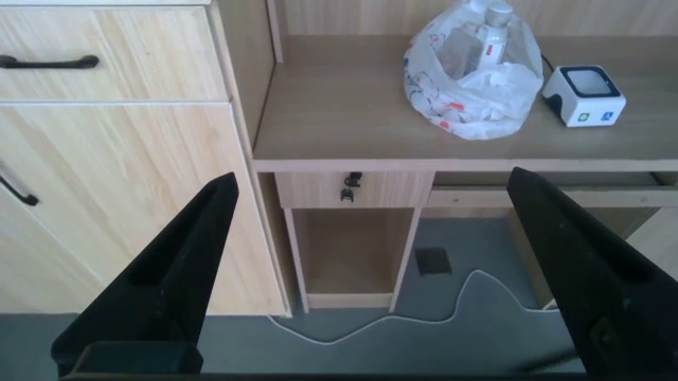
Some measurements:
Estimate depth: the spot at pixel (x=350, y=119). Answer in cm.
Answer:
59.9 centimetres, roughly.
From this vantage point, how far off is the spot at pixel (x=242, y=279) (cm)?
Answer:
About 80.0 centimetres.
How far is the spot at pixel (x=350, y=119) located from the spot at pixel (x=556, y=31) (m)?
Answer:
About 0.566 metres apart.
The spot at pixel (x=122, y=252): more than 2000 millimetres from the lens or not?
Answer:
No.
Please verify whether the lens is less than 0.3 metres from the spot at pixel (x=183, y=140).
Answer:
No.
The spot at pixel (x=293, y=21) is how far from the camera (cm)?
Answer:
Around 76.3 centimetres.
